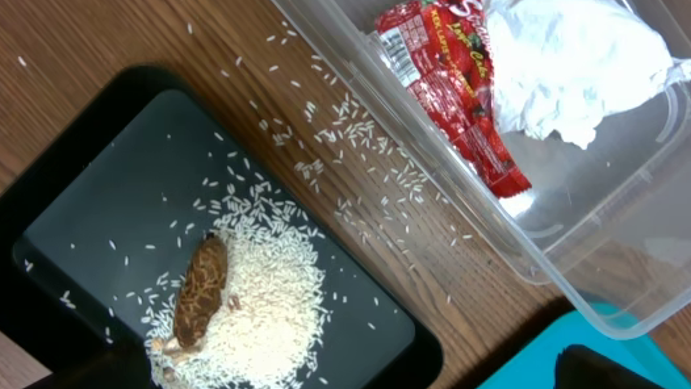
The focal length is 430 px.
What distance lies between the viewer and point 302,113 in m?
0.290

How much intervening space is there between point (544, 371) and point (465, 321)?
77mm

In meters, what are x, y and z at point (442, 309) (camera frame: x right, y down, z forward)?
(0.072, 0.086, 0.313)

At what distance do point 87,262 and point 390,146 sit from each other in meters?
0.222

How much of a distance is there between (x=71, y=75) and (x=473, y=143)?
25.7 centimetres

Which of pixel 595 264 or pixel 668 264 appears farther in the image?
pixel 595 264

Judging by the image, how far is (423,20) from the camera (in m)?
0.245

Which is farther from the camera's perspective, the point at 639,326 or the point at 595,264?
the point at 595,264

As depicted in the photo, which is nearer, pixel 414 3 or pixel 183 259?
pixel 414 3

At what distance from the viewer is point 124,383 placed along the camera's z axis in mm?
85

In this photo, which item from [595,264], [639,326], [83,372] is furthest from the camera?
[595,264]

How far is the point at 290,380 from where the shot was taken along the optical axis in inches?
12.26

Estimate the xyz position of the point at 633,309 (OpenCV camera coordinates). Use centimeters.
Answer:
(15.3, 6.1, 21.9)

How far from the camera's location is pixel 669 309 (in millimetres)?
208

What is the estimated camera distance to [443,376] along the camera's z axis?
0.321 metres

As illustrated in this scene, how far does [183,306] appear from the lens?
0.277m

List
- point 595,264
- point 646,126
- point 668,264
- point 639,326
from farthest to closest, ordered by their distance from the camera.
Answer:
point 646,126 > point 595,264 > point 668,264 > point 639,326

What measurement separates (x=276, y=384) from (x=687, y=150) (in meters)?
0.346

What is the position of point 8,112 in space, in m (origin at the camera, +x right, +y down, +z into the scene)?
(-0.217, -0.053, 0.279)

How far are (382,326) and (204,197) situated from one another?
15.6 centimetres

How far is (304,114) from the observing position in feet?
0.952

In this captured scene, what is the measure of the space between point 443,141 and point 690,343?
303mm

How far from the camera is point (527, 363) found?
0.320m
